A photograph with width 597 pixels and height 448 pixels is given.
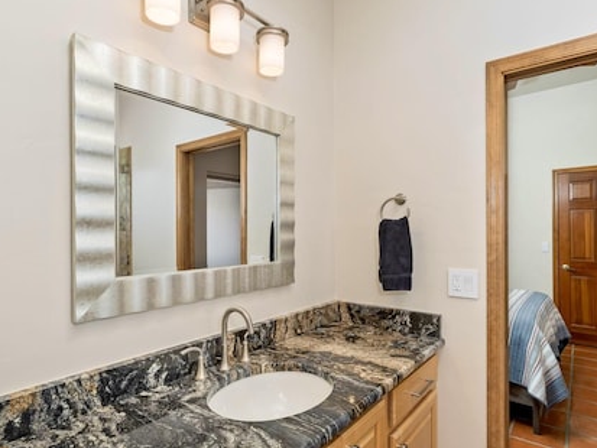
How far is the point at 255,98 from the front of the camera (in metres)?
1.55

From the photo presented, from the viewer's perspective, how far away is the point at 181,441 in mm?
848

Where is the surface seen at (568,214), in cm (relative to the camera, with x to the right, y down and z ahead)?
(305, -11, 434)

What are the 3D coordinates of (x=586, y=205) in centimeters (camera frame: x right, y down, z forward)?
(316, -20, 423)

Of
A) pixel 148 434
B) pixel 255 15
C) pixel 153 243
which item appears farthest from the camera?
pixel 255 15

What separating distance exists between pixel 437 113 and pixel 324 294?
1.01m

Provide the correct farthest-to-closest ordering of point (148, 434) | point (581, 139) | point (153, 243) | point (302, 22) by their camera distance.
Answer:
point (581, 139) → point (302, 22) → point (153, 243) → point (148, 434)

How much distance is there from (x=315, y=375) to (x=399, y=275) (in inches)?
24.9

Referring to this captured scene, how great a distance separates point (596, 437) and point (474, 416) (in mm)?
1535

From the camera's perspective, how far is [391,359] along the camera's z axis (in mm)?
1394

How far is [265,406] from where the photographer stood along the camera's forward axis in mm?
1270

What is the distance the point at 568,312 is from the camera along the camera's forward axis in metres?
4.34

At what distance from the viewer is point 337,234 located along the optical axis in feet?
6.57

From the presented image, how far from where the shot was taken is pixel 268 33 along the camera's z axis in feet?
4.85

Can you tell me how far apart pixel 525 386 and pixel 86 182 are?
2.66 metres

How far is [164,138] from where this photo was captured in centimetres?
122

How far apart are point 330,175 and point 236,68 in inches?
29.8

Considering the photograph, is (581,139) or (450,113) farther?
(581,139)

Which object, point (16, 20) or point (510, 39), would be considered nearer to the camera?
point (16, 20)

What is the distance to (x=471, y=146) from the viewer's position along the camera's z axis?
1599 mm

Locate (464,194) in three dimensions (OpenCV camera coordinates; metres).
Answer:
(0.70, -0.13, 1.62)

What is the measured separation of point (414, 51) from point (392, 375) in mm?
1414
